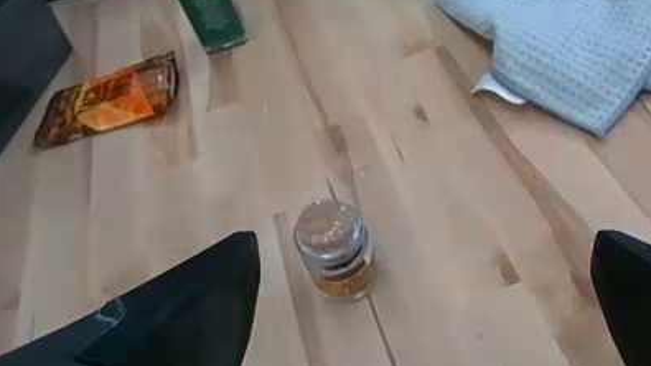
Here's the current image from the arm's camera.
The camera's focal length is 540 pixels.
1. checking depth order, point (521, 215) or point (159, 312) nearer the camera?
point (159, 312)
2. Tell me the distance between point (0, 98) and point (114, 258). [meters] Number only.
0.219
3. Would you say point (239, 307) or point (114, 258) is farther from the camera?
point (114, 258)
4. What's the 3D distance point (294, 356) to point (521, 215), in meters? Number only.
0.164
